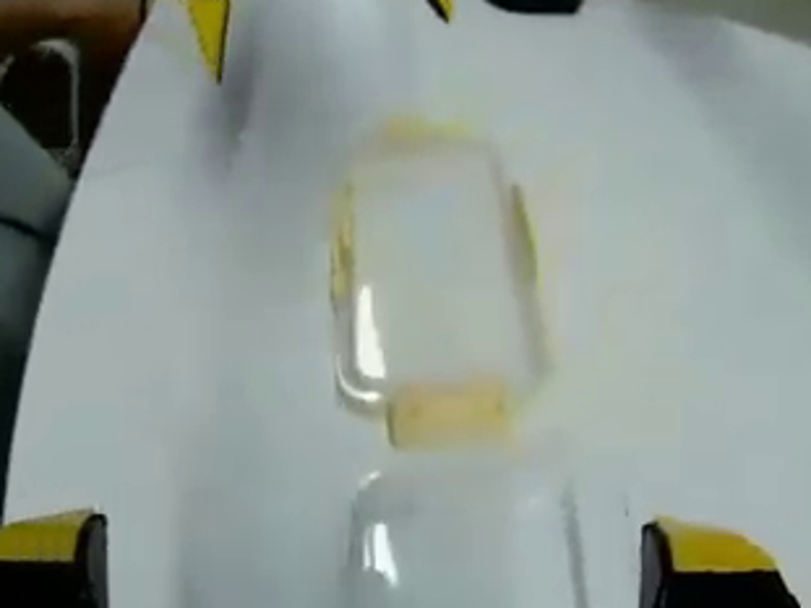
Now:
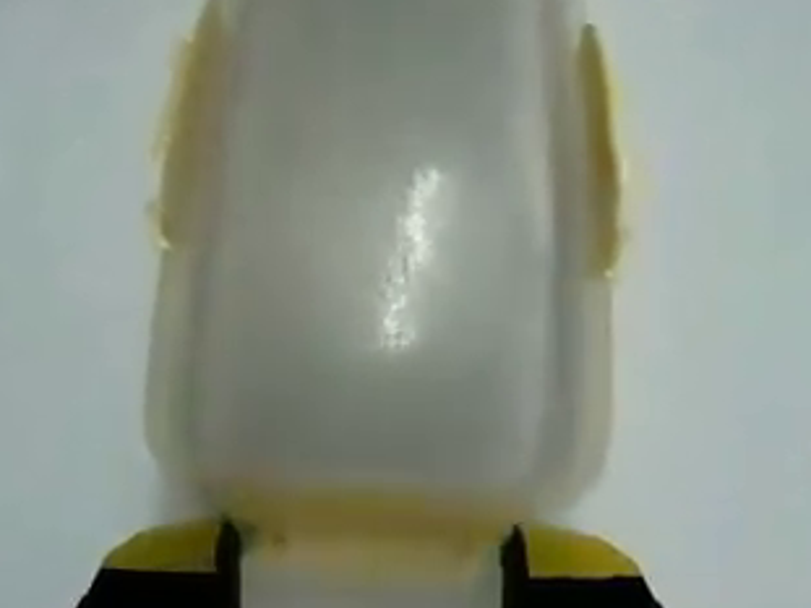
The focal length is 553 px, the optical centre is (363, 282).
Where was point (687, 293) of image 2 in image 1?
[565, 276]
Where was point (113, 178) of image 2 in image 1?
[272, 259]
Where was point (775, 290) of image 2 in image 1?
[619, 269]
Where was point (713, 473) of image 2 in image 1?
[608, 357]
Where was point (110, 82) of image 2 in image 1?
[257, 214]
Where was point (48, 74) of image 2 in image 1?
[215, 210]
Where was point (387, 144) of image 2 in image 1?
[408, 230]
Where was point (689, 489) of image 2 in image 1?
[596, 366]
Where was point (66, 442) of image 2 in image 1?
[263, 387]
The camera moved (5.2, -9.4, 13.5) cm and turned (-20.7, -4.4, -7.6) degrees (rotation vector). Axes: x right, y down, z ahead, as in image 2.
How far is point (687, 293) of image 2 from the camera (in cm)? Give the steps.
In image 1: (565, 276)
Lens distortion: too large to triangulate
Depth ≈ 13.7 cm
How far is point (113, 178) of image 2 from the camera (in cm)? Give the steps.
In image 1: (272, 259)
Lens distortion: too large to triangulate
Depth ≈ 14.2 cm
